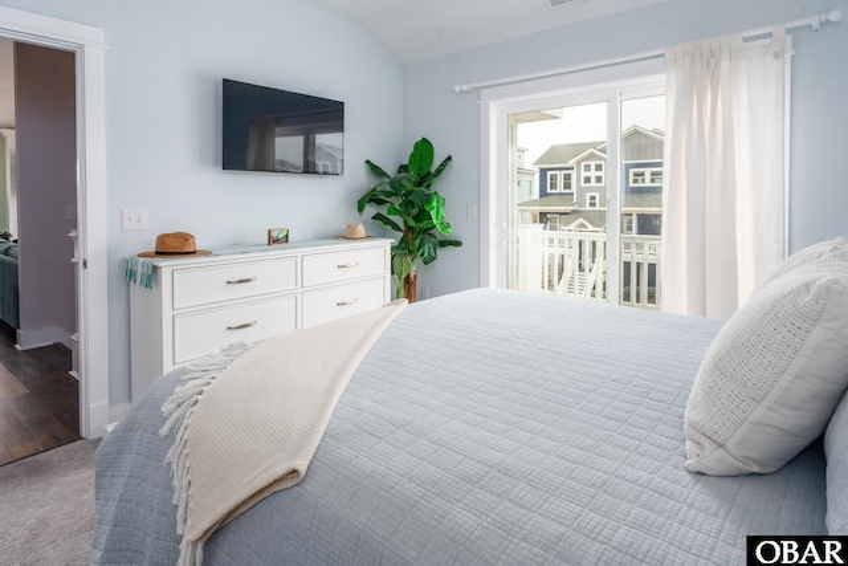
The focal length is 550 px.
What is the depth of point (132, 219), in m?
2.902
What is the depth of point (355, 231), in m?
3.861
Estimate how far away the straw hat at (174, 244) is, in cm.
286.1
